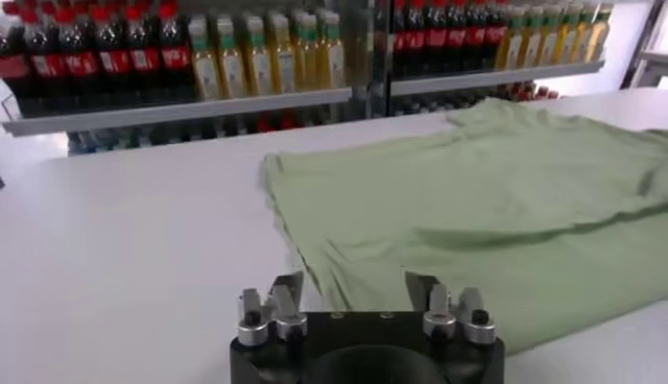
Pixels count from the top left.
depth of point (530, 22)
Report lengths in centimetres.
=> Close to 111.5 centimetres.
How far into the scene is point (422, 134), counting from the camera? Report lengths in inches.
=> The camera is 21.1 inches from point (422, 134).
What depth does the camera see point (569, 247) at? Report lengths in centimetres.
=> Looks like 30.8 centimetres.
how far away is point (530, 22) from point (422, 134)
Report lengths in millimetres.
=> It comes to 903 millimetres.
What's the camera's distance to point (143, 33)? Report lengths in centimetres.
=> 83.2 centimetres.
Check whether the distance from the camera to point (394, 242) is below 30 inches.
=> yes
